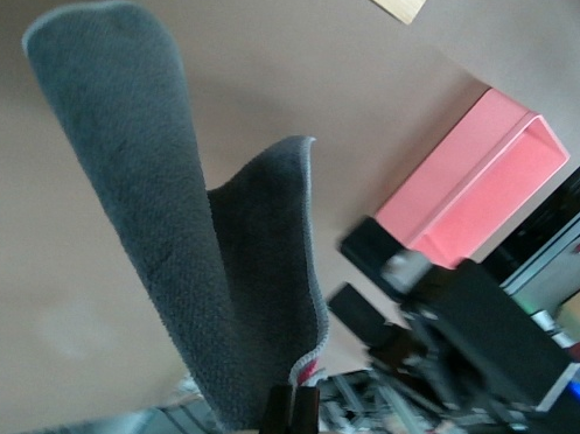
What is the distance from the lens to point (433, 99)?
698 millimetres

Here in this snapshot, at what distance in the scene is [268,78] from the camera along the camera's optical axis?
1.745ft

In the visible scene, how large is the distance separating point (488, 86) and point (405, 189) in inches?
8.64

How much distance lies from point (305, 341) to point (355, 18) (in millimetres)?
455

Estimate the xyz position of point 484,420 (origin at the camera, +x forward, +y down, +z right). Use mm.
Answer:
(247, 118, 112)

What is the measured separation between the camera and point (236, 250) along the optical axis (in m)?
0.218

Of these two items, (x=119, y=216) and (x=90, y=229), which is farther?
(x=90, y=229)

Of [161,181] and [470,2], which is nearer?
[161,181]

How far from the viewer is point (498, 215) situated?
2.995ft

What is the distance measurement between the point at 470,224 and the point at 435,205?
0.208m

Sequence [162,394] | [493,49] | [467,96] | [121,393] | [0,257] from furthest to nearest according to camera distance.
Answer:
[162,394], [121,393], [467,96], [493,49], [0,257]

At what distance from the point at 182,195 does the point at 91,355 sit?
2.071 ft

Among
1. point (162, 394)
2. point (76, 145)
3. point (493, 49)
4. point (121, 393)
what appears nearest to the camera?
point (76, 145)

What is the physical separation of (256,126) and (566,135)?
82.6 centimetres

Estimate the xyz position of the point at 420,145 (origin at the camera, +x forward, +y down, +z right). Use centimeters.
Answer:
(76.4, -12.2, 22.3)

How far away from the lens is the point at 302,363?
0.555 ft

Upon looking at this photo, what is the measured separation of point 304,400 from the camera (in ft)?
0.474

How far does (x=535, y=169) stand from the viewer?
876 mm

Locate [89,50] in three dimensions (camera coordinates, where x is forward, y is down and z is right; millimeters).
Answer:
(229, -80, -97)

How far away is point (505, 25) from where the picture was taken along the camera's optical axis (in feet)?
2.163

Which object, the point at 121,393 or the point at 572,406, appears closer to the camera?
the point at 572,406

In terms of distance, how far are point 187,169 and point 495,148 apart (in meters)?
0.650

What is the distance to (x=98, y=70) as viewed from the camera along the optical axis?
0.225m
